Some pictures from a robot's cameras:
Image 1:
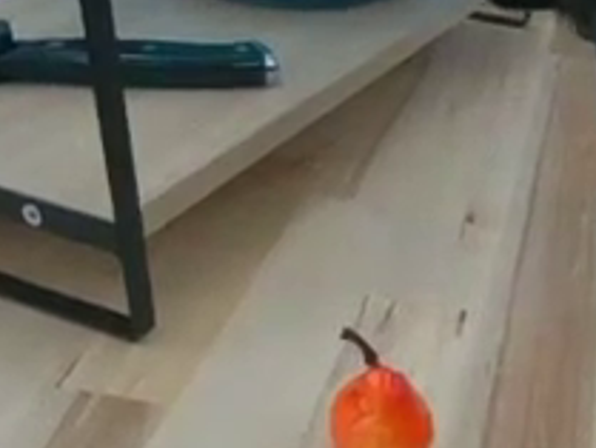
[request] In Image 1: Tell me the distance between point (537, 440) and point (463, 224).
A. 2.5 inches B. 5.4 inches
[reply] B. 5.4 inches
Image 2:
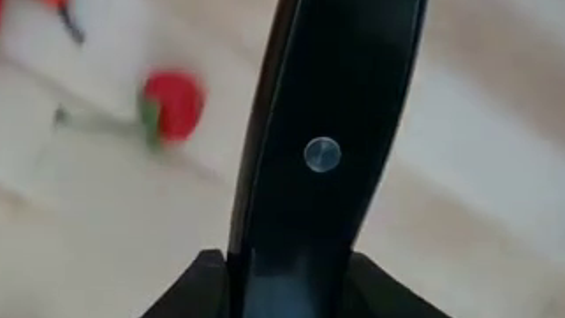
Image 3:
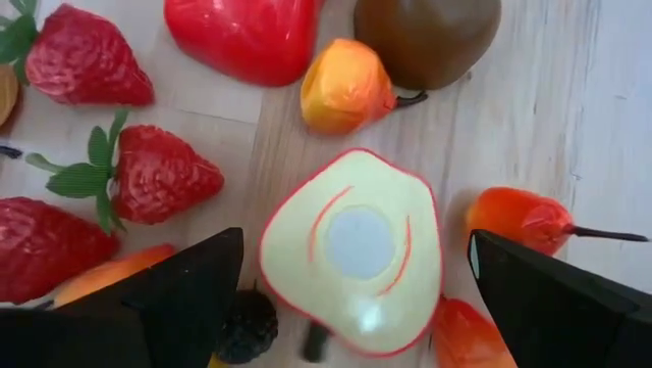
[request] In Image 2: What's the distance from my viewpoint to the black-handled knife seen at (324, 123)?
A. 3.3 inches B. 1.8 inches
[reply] A. 3.3 inches
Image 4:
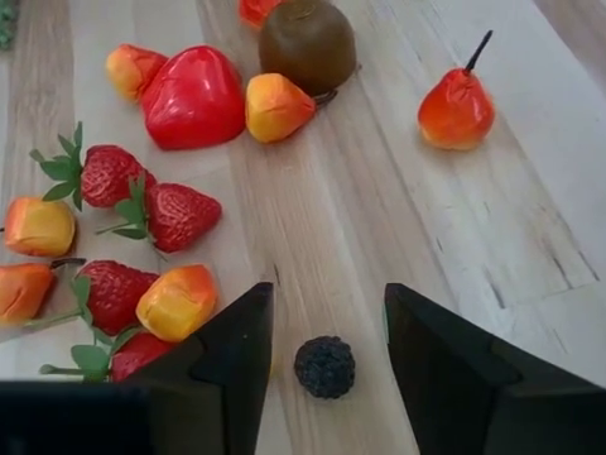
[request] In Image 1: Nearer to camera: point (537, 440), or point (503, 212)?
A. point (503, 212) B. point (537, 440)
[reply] B. point (537, 440)
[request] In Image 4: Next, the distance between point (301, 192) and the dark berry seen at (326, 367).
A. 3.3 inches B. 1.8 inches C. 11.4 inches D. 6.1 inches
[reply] A. 3.3 inches
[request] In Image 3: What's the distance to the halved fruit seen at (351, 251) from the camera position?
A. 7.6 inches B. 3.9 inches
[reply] B. 3.9 inches
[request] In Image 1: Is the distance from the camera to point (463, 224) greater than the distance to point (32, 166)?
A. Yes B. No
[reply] A. Yes
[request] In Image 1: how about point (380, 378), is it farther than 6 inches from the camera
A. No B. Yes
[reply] B. Yes
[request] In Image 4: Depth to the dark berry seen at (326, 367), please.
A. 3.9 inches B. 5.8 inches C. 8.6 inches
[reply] B. 5.8 inches
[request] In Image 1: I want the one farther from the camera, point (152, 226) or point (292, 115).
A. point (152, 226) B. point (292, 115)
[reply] B. point (292, 115)
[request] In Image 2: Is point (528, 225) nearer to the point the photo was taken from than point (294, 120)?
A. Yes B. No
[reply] B. No
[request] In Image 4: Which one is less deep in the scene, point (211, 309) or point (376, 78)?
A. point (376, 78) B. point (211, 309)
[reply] B. point (211, 309)
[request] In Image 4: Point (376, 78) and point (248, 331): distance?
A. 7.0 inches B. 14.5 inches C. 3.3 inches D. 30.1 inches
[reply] A. 7.0 inches
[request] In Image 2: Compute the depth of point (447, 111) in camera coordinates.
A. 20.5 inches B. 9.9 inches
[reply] B. 9.9 inches
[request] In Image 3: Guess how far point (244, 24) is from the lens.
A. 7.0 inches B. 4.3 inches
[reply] B. 4.3 inches
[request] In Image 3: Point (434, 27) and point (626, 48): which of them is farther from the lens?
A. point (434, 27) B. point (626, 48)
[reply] B. point (626, 48)
